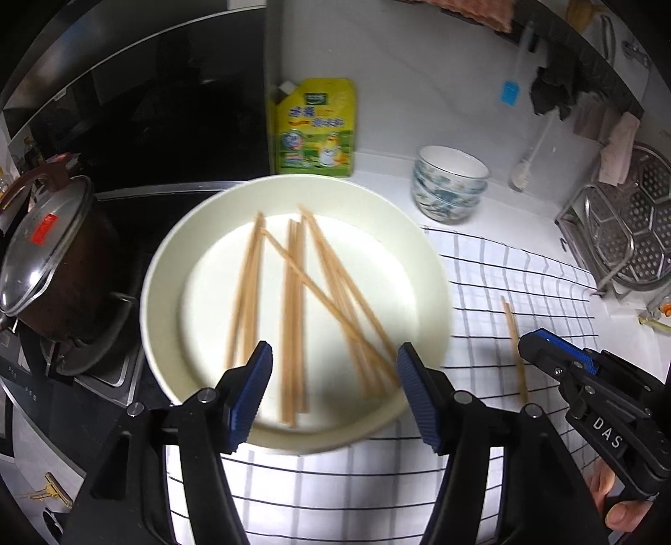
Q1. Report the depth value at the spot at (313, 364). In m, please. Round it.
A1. The depth is 0.23 m.

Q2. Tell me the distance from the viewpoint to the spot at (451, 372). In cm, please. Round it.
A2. It's roughly 26 cm from the lens.

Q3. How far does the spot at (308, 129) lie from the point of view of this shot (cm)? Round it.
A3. 37 cm, roughly.

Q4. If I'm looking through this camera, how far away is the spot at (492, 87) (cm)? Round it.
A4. Somewhere near 27 cm.

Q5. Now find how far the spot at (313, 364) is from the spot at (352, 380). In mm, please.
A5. 40 mm

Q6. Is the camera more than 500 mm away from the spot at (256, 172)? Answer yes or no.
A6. No.

